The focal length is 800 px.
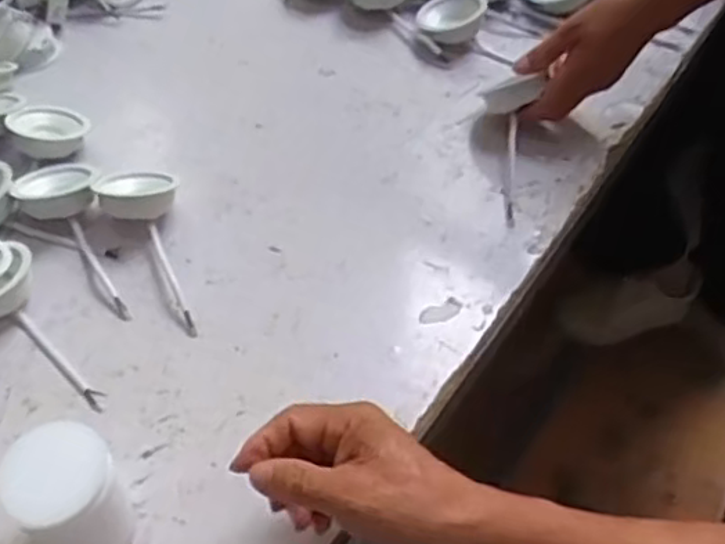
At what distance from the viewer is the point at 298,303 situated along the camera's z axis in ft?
1.979

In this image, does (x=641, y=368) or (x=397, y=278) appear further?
(x=641, y=368)

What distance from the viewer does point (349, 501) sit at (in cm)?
41.6

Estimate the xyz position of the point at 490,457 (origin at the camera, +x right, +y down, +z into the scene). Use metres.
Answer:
(0.216, 0.314, 1.423)

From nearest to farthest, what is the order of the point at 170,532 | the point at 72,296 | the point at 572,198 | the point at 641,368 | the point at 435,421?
the point at 170,532 < the point at 435,421 < the point at 72,296 < the point at 572,198 < the point at 641,368

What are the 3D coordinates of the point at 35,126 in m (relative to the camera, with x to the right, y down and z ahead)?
(-0.294, -0.130, 0.697)

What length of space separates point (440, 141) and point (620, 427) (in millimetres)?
909

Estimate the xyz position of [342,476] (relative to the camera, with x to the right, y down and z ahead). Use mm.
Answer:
(-11, 105, 426)

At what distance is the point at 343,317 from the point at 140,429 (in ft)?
0.538

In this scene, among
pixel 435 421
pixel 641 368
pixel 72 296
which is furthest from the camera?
pixel 641 368

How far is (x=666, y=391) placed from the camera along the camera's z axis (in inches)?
56.94

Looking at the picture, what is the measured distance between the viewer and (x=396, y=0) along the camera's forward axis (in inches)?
33.41

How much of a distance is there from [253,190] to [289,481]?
1.041 feet

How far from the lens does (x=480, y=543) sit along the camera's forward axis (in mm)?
424

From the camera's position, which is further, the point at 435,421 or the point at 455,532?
the point at 435,421

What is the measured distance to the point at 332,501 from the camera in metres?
0.417

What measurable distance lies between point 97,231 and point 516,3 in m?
0.500

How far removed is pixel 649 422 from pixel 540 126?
0.905m

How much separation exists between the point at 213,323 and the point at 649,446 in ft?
3.557

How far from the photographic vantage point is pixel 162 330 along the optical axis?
0.591 metres

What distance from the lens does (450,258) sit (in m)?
0.634

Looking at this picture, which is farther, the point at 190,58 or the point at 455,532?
the point at 190,58

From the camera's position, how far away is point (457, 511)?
1.388ft
